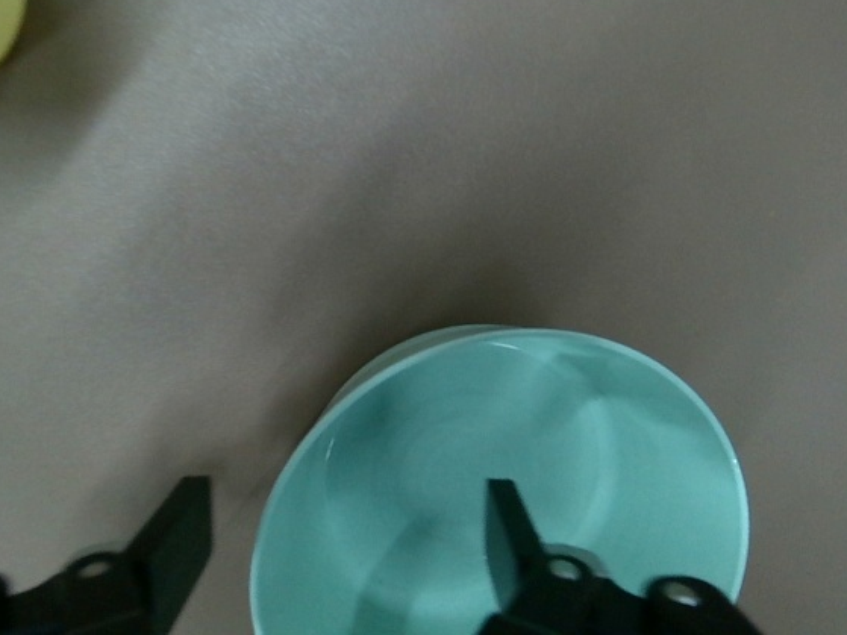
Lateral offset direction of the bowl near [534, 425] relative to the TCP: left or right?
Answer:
right
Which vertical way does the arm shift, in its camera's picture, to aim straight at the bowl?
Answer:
up
